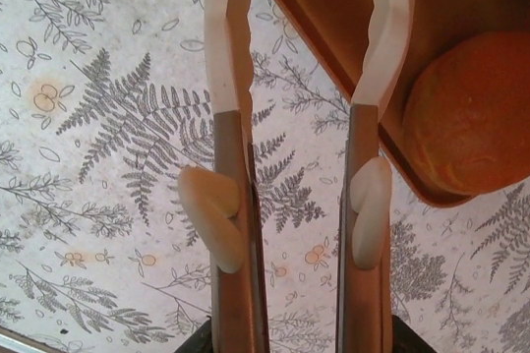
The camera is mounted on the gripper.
gripper line to the round orange-brown bun at column 489, row 110, vertical (wrist cam)	3.0 centimetres up.
L/R of the round orange-brown bun at column 489, row 110 w.r.t. gripper	Right.
